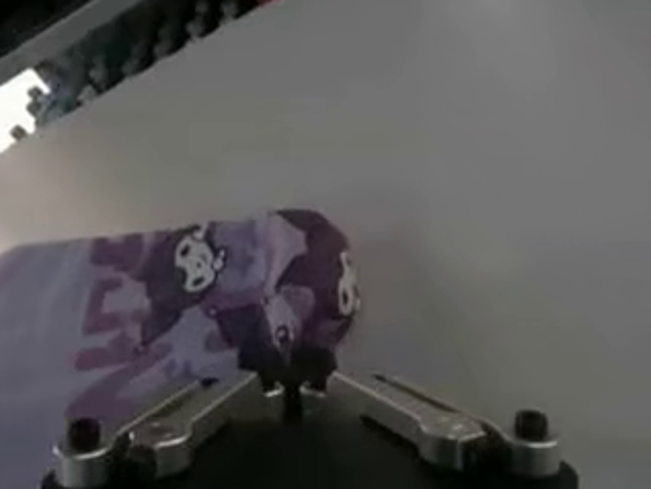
* **the shirt at pixel (97,350)–the spot at pixel (194,358) distance:** 38 mm.
* **the spot at pixel (553,272)–the spot at pixel (161,13) distance:** 1184 mm.
* **the spot at pixel (422,74)–the spot at pixel (161,85) distance:** 224 mm.
